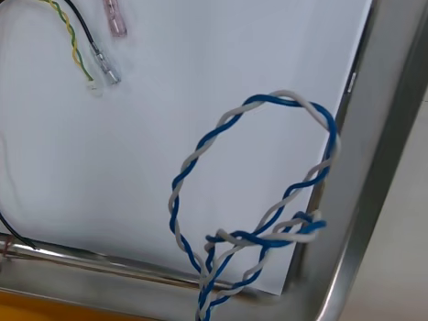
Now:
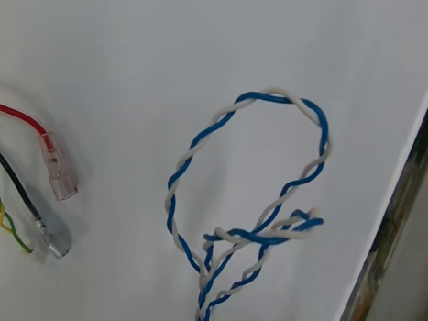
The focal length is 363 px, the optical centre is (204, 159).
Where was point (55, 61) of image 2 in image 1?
out of view
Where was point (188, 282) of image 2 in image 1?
[209, 110]
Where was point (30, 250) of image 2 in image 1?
[92, 79]
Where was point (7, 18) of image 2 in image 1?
out of view
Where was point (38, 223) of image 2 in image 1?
[100, 55]
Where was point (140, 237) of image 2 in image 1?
[173, 71]
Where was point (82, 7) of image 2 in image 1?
out of view
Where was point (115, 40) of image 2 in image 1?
out of view
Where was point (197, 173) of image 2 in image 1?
[214, 15]
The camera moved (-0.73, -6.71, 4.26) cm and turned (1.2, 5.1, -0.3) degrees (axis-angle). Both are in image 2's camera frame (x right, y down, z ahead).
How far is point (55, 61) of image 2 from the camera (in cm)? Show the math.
In image 1: out of view, so can't triangulate
Estimated depth ~ 11.1 cm
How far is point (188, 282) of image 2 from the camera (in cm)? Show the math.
In image 1: (209, 110)
Lens distortion: small
With the camera's turn undone = (209, 110) rotated by (-1.2, -5.1, 0.3) degrees = (177, 118)
Parallax in y = 118 - 282 = -164 px
Pixels from centre = 118 - 159 = -41 px
Depth = (focal length * move down - pixels from centre * move ahead) / parallax = (363 * (-6.71) - (-41) * 4.26) / (-164) = (-2435.73 - (-174.66)) / (-164) = -2261.07 / (-164) = 13.8 cm
